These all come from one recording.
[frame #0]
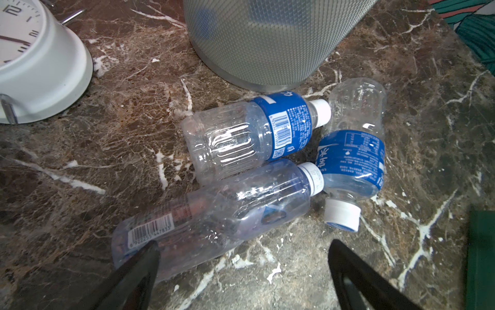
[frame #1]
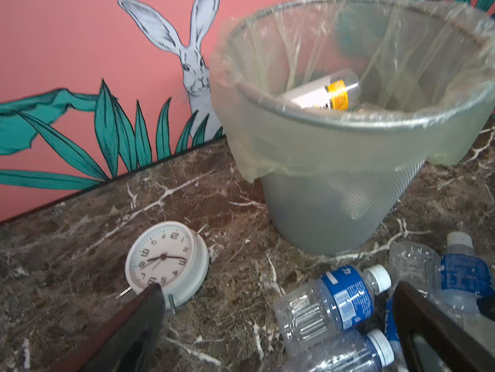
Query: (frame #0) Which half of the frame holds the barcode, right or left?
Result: left
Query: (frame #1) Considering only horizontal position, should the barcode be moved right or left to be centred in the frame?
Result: left
